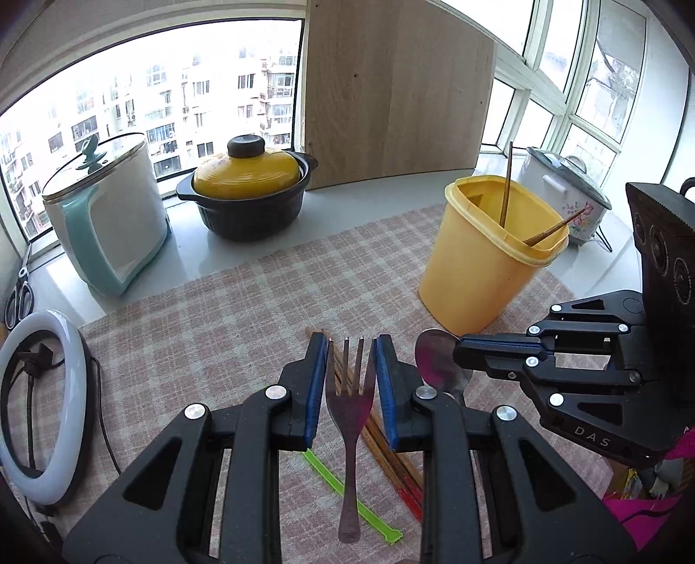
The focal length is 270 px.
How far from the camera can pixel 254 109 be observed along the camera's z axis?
0.412 metres

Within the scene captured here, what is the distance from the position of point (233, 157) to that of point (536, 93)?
1231mm

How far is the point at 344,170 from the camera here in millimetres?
467

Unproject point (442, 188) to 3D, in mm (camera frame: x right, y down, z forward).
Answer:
(205, -186, 541)

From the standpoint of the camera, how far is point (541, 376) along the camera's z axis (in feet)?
0.321

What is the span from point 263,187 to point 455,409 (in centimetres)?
29.2

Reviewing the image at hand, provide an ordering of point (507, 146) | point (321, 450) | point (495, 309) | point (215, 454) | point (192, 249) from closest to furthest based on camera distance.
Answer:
1. point (215, 454)
2. point (321, 450)
3. point (495, 309)
4. point (192, 249)
5. point (507, 146)

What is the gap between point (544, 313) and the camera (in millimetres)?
319

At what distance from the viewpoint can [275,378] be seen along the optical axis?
0.719 feet

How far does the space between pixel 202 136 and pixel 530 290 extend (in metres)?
0.619

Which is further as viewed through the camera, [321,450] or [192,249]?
[192,249]

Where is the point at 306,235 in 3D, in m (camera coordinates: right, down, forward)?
(-0.058, -0.052, 0.362)

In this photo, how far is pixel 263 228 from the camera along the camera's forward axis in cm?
32.6

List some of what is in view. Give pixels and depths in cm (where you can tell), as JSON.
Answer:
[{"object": "wooden board", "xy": [391, 87], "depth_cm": 40.3}, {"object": "floral rice cooker", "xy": [569, 200], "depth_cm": 41.8}, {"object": "metal fork", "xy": [349, 411], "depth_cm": 10.8}, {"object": "ring light", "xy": [39, 403]}, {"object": "metal spoon", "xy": [434, 360], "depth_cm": 15.2}, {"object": "yellow lid", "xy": [247, 195], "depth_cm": 28.1}]

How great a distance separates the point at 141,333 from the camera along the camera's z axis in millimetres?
216

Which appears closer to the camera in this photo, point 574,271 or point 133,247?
point 133,247

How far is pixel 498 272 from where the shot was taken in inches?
7.72

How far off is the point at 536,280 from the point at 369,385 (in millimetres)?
396
